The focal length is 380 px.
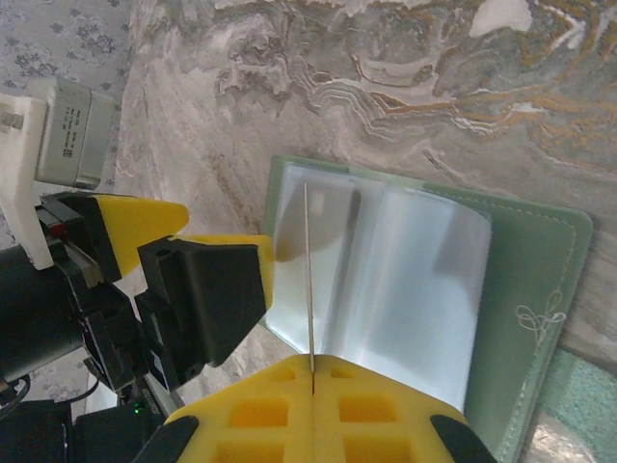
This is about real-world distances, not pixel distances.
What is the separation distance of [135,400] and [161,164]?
0.253 m

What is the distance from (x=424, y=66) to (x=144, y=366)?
179 mm

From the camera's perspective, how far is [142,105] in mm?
454

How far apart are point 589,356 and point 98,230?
25.2 centimetres

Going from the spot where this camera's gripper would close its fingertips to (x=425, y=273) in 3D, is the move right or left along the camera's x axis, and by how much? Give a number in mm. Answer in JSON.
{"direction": "right", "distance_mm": 44}

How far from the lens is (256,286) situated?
180 millimetres

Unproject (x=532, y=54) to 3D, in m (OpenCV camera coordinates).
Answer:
(0.074, -0.059, 0.123)

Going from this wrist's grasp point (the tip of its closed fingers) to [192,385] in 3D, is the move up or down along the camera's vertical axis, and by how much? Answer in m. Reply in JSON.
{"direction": "down", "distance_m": 0.096}

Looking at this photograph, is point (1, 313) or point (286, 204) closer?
point (1, 313)

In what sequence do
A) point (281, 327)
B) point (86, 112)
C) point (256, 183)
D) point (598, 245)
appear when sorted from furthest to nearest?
point (256, 183), point (281, 327), point (86, 112), point (598, 245)

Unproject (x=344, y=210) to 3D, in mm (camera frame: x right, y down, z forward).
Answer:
(16, -10, 175)

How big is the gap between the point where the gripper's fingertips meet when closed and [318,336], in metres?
0.096

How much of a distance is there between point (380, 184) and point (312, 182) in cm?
4.2

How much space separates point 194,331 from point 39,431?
0.878ft

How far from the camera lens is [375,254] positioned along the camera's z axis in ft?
0.537

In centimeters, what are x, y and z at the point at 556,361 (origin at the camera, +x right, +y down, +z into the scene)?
(7.6, 4.0, 11.5)

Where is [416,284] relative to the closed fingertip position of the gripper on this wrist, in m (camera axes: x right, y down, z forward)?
(0.041, -0.015, 0.055)

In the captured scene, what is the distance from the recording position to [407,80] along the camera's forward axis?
0.161 meters

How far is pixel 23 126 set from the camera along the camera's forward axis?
14.4 centimetres

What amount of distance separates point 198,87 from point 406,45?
8.72 inches

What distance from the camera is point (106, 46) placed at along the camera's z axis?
544 millimetres

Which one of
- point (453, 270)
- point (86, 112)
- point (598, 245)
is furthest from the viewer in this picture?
point (86, 112)

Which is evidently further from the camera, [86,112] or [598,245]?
[86,112]

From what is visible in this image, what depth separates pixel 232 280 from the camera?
0.550ft

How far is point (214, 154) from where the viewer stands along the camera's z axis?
0.983 ft

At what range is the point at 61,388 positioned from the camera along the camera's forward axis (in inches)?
24.67

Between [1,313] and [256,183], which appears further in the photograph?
[256,183]
